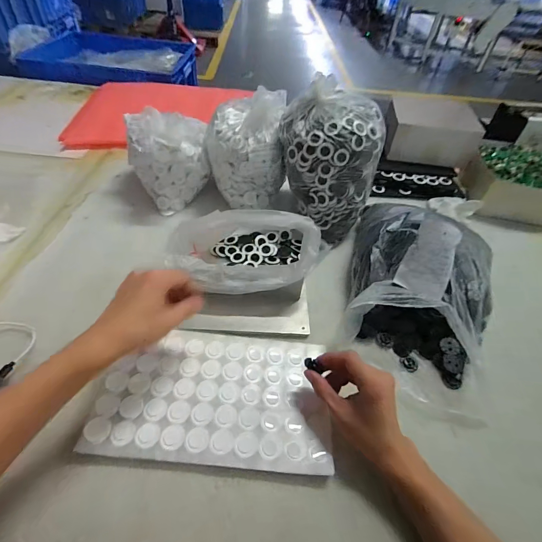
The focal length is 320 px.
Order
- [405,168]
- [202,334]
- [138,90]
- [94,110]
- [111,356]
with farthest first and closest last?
[138,90], [94,110], [405,168], [202,334], [111,356]

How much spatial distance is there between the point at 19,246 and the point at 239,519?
560 millimetres

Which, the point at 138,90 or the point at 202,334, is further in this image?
the point at 138,90

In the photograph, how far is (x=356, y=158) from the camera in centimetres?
54.7

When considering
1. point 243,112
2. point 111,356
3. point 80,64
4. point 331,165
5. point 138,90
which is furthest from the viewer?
point 80,64

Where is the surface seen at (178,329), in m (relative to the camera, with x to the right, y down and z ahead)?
(-0.134, 0.085, 0.463)

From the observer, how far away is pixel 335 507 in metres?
0.349

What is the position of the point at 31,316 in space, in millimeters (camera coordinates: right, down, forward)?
(-352, 66, 467)

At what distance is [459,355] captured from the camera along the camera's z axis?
1.512ft

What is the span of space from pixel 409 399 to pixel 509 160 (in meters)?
0.646

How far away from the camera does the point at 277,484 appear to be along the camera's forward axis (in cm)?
36.3

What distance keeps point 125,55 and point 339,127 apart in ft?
3.760

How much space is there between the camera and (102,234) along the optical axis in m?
0.600

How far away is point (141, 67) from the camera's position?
49.40 inches

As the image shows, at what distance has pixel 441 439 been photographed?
417 millimetres

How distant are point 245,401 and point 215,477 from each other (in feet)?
0.283

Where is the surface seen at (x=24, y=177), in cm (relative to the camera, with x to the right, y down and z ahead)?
(-50.8, -19.2, 65.7)

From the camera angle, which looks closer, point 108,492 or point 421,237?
point 108,492

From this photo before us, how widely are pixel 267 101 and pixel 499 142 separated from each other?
2.124 feet

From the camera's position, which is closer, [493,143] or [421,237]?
[421,237]

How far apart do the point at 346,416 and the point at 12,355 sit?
1.402 ft

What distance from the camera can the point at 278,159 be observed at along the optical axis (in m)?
0.612

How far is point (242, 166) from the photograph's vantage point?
0.599 meters
